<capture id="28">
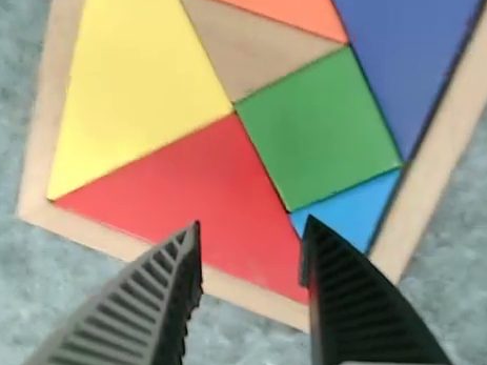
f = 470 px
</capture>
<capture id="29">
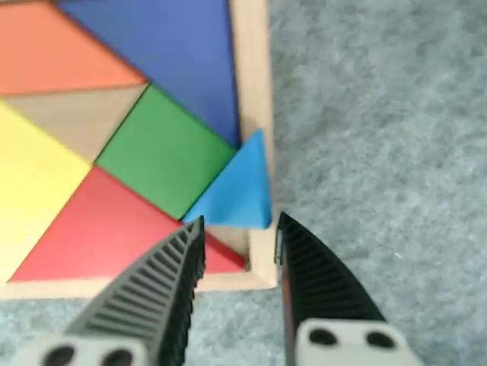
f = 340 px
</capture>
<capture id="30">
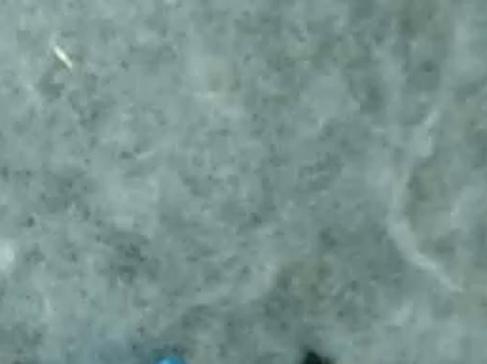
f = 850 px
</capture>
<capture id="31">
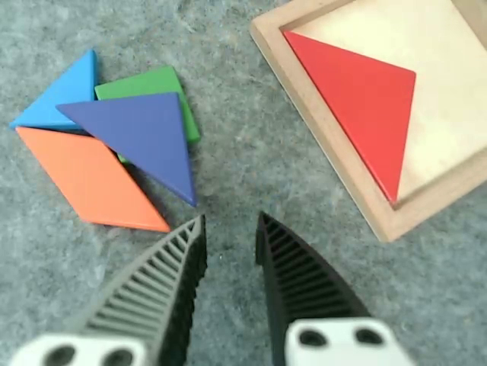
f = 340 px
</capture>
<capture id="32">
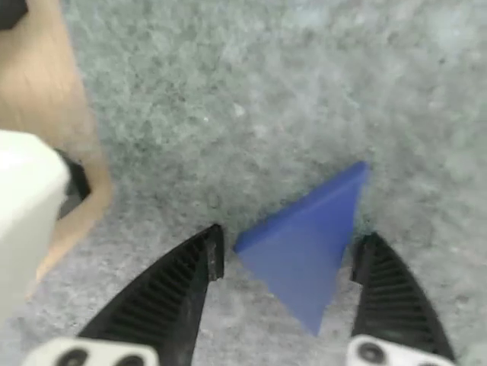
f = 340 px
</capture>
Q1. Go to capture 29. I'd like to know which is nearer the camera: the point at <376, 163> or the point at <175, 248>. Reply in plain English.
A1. Measured from the camera, the closer of the point at <376, 163> and the point at <175, 248> is the point at <175, 248>.

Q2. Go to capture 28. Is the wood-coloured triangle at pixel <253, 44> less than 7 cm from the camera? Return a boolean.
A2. False

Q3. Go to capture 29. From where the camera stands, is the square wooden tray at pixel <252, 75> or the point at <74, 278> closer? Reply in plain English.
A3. When the square wooden tray at pixel <252, 75> and the point at <74, 278> are compared by distance to the camera, the closer is the square wooden tray at pixel <252, 75>.

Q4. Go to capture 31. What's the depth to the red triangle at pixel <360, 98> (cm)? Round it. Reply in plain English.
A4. The z-distance from the camera to the red triangle at pixel <360, 98> is 15 cm.

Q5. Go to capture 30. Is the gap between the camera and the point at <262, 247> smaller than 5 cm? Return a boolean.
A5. False

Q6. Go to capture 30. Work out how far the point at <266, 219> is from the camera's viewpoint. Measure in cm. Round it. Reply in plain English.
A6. From the lens, the point at <266, 219> is about 11 cm away.

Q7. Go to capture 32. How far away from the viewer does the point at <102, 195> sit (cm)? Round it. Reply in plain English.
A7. Looking through the camera, the point at <102, 195> is about 11 cm away.

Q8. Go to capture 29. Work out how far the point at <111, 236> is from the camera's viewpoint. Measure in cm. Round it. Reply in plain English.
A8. Measured from the camera, the point at <111, 236> is 14 cm away.

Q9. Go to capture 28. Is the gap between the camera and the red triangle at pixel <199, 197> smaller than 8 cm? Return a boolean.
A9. False

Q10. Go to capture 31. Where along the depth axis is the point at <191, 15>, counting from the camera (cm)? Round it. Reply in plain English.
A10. The range from the camera to the point at <191, 15> is 16 cm.

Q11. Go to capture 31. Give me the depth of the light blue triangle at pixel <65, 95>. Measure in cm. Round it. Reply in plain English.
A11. Seen from the camera, the light blue triangle at pixel <65, 95> lies at a depth of 14 cm.

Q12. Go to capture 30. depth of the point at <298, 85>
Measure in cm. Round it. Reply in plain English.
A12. The range from the camera to the point at <298, 85> is 11 cm.

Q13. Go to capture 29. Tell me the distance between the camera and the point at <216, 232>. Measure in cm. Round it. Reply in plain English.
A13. Seen from the camera, the point at <216, 232> lies at a depth of 14 cm.

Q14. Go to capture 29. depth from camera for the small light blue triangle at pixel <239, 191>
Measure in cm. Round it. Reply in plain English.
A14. The camera's distance to the small light blue triangle at pixel <239, 191> comes out to 13 cm.

